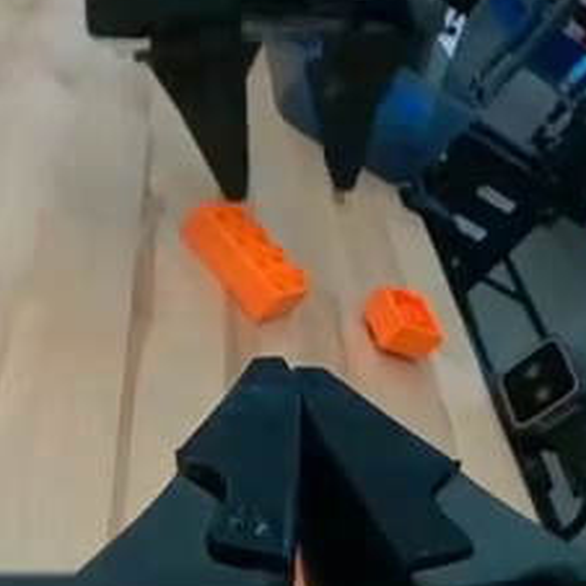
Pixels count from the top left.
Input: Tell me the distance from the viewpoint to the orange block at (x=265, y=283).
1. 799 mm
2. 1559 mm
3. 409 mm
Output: 3
